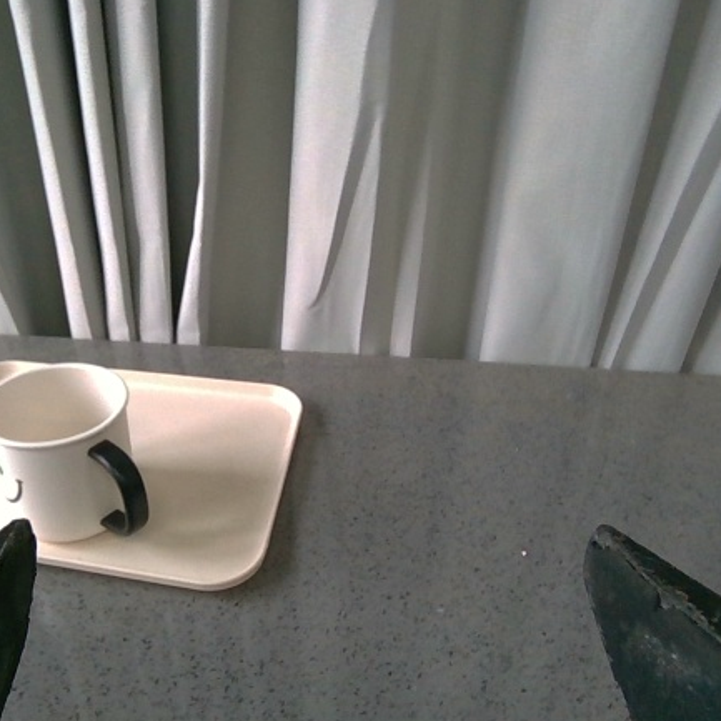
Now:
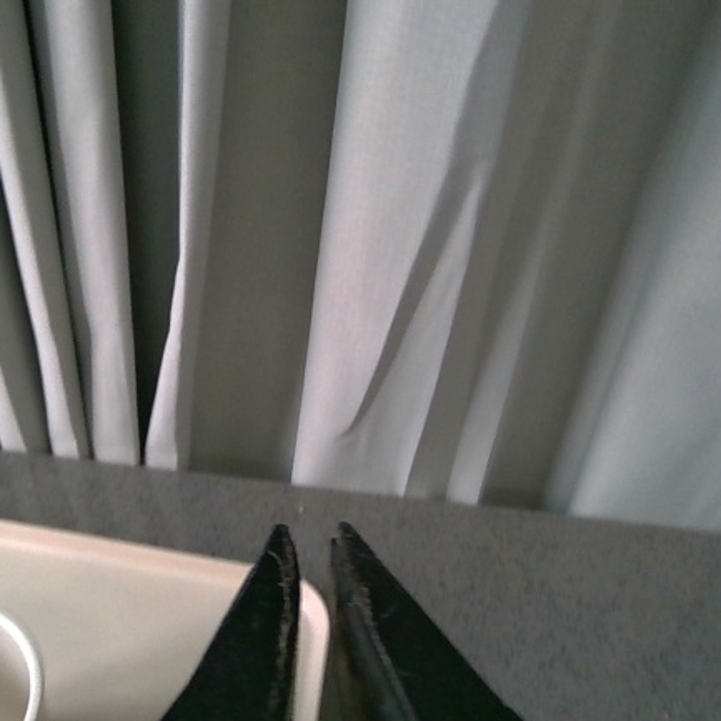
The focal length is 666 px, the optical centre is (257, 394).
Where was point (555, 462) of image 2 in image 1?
[464, 326]
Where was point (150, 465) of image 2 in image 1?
[180, 342]
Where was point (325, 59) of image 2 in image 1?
[287, 49]
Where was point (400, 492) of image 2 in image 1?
[355, 350]
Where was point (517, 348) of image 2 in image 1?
[421, 233]
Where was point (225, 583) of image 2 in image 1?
[234, 396]
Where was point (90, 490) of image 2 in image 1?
[139, 356]
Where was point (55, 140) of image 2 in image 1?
[120, 107]
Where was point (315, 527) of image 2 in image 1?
[296, 370]
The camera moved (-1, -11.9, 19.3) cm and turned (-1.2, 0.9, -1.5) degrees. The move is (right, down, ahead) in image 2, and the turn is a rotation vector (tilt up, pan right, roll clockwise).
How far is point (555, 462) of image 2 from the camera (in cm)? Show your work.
Same point in image 1: (464, 326)
Lens distortion: small
Corrected for the turn = (464, 326) rotated by (1.2, -0.9, 1.5) degrees = (455, 318)
Disparity in y = 318 − 462 = -144 px
Pixels from centre = 318 − 394 = -76 px
Depth = (focal length × move down − pixels from centre × move ahead) / disparity = (666 × (-11.9) − (-76) × 19.3) / (-144) = (-7925.4 − (-1466.8)) / (-144) = -6458.6 / (-144) = 44.9 cm
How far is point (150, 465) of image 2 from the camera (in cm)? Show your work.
Same point in image 1: (180, 342)
Lens distortion: small
Corrected for the turn = (180, 342) rotated by (1.2, -0.9, 1.5) degrees = (171, 326)
Disparity in y = 326 − 465 = -139 px
Pixels from centre = 326 − 394 = -68 px
Depth = (focal length × move down − pixels from centre × move ahead) / disparity = (666 × (-11.9) − (-68) × 19.3) / (-139) = (-7925.4 − (-1312.4)) / (-139) = -6613 / (-139) = 47.6 cm
